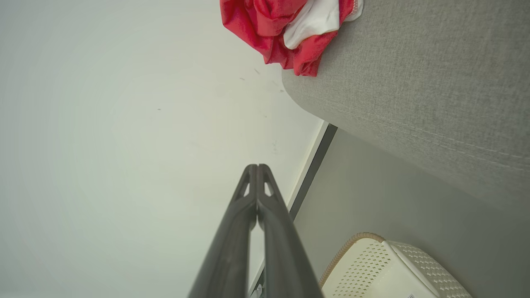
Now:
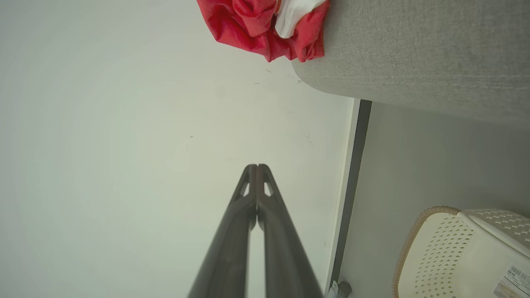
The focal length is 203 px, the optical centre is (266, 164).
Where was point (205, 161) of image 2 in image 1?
[164, 138]
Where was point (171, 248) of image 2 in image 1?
[97, 221]
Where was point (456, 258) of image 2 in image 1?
[370, 280]
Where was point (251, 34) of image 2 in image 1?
[259, 33]
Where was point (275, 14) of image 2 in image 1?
[288, 23]
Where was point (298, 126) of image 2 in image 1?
[268, 131]
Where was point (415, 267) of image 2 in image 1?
[336, 282]
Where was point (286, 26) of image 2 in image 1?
[293, 38]
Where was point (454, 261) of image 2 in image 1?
[367, 282]
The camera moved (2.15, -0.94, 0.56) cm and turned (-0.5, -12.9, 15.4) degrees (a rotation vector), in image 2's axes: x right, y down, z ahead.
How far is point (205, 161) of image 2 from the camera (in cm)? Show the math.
In image 1: (164, 138)
Lens distortion: small
With the camera's turn undone = (164, 138) rotated by (0.5, 12.9, -15.4) degrees = (213, 158)
Shift in x = 213 − 205 = 8 px, too small to triangulate
Estimated depth ≈ 66.8 cm
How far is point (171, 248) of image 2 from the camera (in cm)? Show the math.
In image 1: (97, 221)
Lens distortion: too large to triangulate
Estimated depth ≈ 80.5 cm
